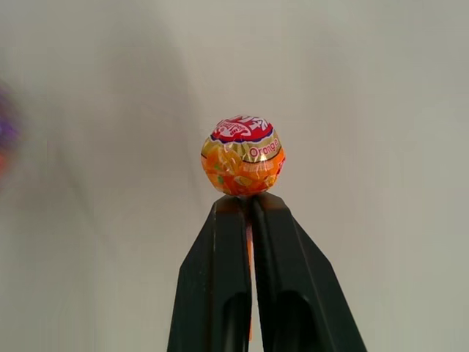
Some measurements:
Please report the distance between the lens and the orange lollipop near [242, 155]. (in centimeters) 8.7
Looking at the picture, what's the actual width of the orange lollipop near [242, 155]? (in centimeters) 2.6
